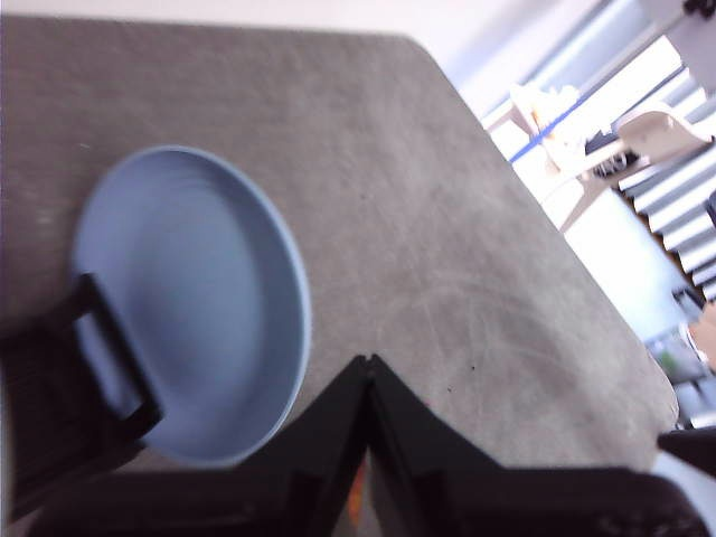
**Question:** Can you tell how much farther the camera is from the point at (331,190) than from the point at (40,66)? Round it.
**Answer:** roughly 6 inches

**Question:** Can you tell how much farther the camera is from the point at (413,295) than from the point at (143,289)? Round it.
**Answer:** roughly 9 inches

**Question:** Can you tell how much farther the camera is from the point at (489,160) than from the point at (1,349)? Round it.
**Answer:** roughly 20 inches

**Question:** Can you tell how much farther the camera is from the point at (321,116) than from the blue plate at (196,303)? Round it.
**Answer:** roughly 13 inches

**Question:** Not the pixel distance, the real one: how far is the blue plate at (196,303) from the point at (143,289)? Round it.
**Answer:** roughly 2 inches

